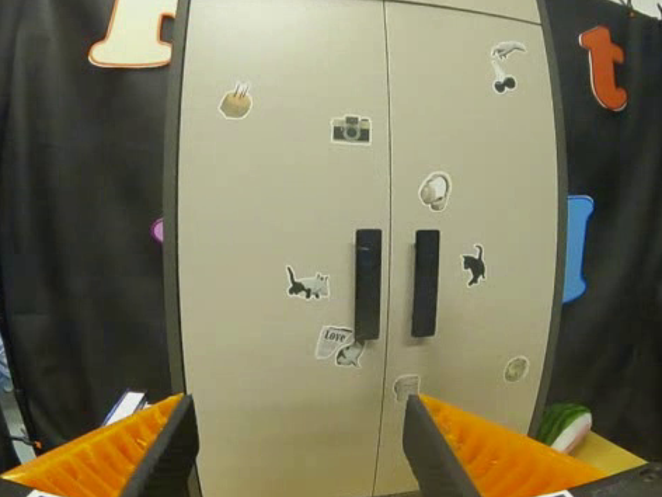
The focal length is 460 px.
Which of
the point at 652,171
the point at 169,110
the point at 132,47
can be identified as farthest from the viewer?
the point at 652,171

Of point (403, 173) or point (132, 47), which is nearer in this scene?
point (403, 173)

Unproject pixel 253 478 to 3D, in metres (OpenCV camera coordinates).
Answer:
(-0.096, 0.349, 0.518)

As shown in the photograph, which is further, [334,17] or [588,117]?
[588,117]

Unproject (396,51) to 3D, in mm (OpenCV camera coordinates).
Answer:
(82, -265, 484)

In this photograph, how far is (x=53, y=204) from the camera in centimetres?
73.9

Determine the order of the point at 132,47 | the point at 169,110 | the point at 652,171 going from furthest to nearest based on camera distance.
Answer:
the point at 652,171
the point at 132,47
the point at 169,110

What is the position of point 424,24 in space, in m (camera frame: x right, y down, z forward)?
(0.122, -0.315, 0.489)

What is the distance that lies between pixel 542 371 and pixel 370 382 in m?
0.251

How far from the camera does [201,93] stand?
45.3 centimetres

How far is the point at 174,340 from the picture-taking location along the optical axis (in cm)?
47.9

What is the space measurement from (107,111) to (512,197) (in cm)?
73.1

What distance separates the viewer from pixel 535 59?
1.695ft

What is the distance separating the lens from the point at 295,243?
487mm

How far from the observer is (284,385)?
1.659ft

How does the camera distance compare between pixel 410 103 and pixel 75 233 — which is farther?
pixel 75 233

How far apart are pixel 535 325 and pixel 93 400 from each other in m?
0.847

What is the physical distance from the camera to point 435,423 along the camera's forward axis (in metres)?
0.132

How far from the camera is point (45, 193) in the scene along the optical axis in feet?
2.393

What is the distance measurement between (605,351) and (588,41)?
2.867ft

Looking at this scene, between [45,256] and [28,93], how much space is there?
0.368m

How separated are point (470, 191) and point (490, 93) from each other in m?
0.146

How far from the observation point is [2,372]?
708 mm
